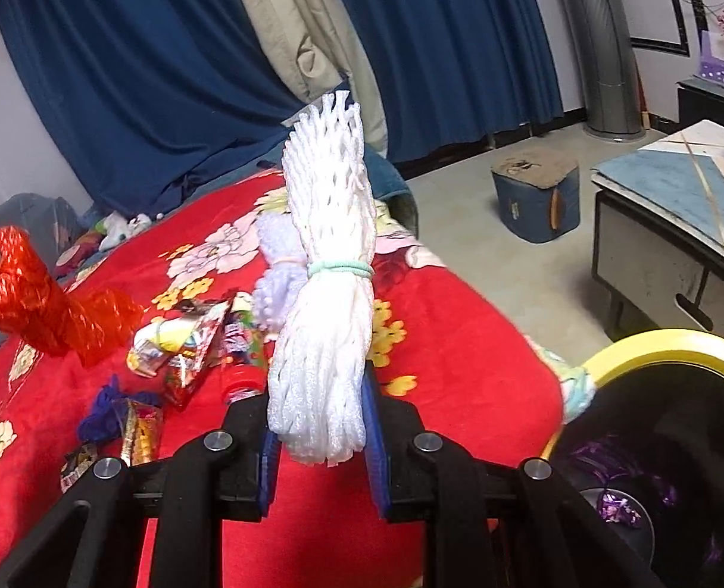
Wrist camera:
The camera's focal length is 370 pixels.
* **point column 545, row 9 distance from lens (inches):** 57.1
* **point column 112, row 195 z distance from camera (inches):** 52.3
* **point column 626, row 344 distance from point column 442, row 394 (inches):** 7.1
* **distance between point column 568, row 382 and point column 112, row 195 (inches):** 69.1
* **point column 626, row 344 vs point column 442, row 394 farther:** point column 626, row 344
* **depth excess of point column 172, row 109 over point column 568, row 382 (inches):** 45.9
